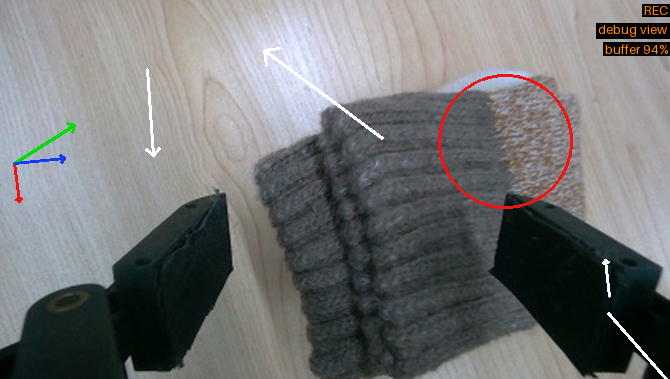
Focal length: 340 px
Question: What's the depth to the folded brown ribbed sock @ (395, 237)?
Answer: About 9.5 cm

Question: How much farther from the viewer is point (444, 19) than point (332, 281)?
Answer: About 8.9 cm

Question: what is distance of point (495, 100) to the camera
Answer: About 12.6 cm

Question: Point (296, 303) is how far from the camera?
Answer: About 16.7 cm

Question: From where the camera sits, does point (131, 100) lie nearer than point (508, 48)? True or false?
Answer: True

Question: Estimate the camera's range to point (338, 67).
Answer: About 18.3 cm

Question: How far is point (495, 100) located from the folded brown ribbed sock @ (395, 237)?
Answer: About 7.0 cm

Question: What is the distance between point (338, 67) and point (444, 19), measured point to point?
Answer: About 7.1 cm

